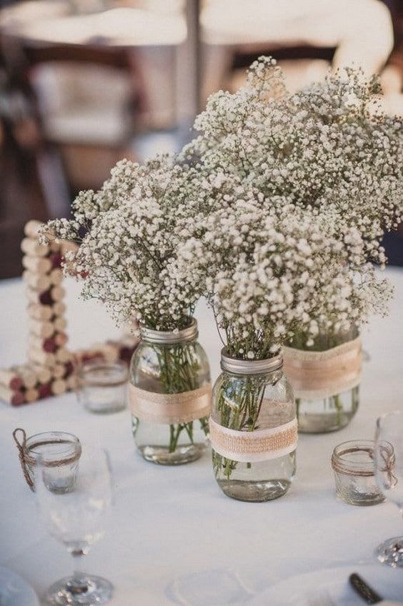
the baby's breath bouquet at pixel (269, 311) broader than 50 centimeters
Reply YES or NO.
NO
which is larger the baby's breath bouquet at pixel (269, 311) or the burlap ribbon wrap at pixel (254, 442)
the baby's breath bouquet
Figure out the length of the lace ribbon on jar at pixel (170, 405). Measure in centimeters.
10 centimeters
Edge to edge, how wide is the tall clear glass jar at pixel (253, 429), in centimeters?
10 centimeters
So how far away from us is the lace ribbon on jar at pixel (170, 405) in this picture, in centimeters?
149 centimeters
